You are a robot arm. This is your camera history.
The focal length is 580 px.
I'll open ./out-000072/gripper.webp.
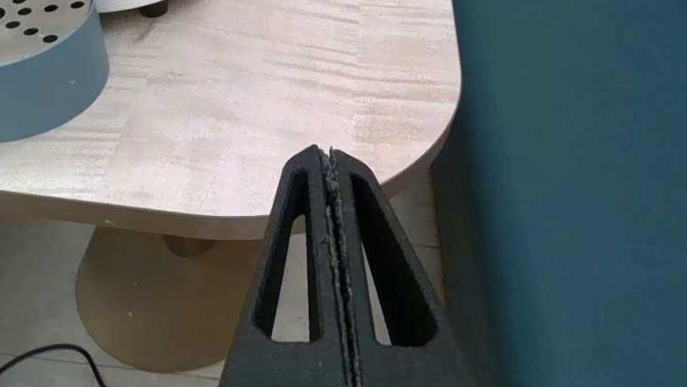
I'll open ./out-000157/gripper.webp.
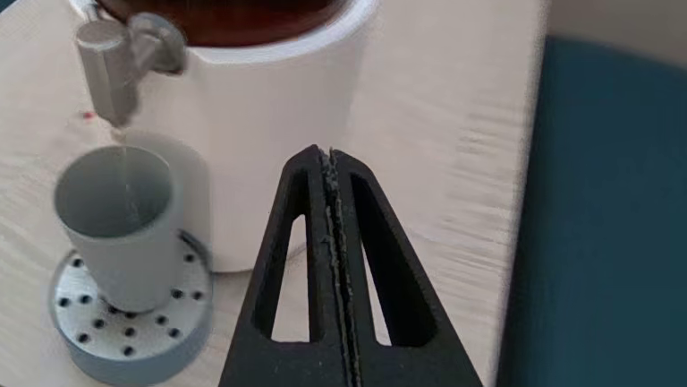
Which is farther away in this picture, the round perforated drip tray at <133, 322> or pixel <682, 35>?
pixel <682, 35>
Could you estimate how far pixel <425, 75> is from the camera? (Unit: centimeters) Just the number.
69.3
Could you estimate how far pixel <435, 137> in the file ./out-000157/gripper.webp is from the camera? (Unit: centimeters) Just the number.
62.9
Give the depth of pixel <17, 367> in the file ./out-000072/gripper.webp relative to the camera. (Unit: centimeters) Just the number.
89.2
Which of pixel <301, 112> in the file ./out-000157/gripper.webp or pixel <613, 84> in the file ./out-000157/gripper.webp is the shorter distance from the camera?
pixel <301, 112> in the file ./out-000157/gripper.webp
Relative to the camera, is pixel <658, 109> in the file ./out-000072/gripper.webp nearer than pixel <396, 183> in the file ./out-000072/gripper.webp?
no
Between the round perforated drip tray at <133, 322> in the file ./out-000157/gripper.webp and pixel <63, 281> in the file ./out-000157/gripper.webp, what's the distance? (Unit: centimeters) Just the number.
6.4
